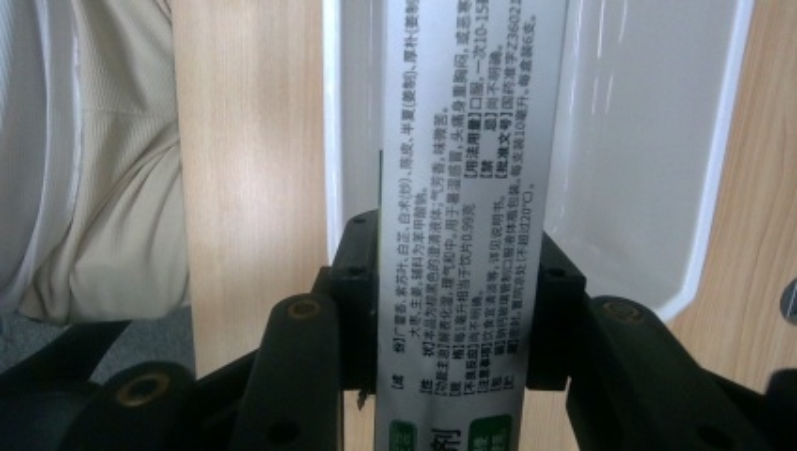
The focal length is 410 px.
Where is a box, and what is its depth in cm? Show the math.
Location: (470, 170)
Endpoints: (379, 222), (542, 227)
Span in the image = √((542 - 379)² + (227 - 222)²) = 163 px
Physical span ≈ 2.8 cm
Distance from the camera = focal length × physical span / span in the image = 410 × 2.8 / 163 = 7.0 cm
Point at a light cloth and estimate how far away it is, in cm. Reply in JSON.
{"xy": [85, 149], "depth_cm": 30.9}
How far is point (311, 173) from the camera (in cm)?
30.6
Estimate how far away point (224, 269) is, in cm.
32.0
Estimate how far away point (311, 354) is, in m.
0.06
